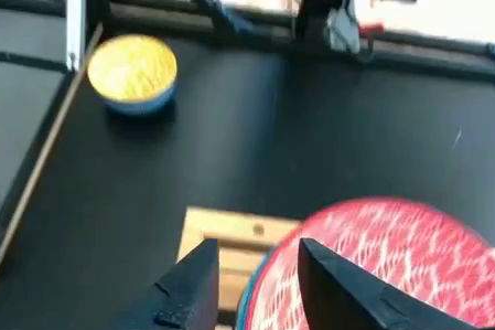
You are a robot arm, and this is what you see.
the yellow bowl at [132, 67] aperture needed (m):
0.116
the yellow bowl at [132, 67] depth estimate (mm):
510
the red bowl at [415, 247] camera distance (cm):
16.2
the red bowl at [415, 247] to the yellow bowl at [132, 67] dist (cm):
46.4
